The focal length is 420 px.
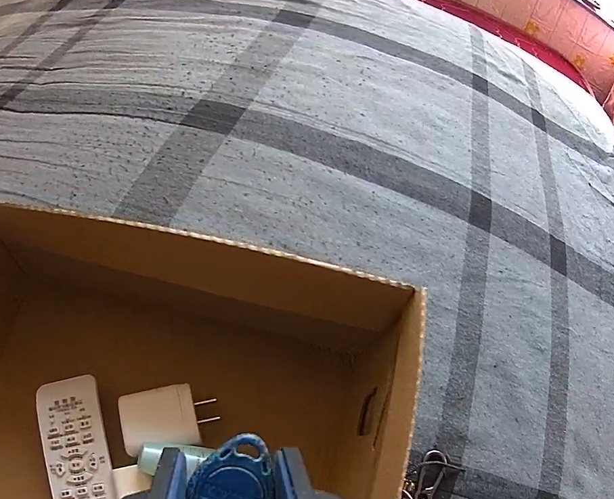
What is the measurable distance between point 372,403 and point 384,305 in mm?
63

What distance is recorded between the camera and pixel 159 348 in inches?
11.40

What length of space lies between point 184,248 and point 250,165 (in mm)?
202

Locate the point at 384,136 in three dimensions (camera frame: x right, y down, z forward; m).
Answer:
(0.094, -0.136, 0.478)

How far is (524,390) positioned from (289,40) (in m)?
0.54

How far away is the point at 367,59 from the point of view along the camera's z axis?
0.58m

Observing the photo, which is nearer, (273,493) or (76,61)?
(273,493)

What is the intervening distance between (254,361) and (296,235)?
12.2 centimetres

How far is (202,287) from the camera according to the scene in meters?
0.25

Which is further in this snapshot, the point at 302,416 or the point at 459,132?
the point at 459,132

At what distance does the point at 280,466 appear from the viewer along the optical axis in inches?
4.00

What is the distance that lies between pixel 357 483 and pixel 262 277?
0.13 meters

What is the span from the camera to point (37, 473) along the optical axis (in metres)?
0.22

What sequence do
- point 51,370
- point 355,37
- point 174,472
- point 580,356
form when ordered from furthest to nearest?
point 355,37
point 580,356
point 51,370
point 174,472

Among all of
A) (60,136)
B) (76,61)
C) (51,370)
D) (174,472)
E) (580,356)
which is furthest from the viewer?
(76,61)

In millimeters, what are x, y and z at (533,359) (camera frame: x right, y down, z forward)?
(223, 90, 353)

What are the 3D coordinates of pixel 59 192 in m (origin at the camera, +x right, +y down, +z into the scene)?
(-0.238, -0.069, 0.360)

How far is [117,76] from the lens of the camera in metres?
0.48

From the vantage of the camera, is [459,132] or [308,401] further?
[459,132]

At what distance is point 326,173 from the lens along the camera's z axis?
1.395ft

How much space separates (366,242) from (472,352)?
137 mm

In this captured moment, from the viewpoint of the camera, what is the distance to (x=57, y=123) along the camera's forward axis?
42.2 centimetres

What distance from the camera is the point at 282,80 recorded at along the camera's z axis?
0.51 meters
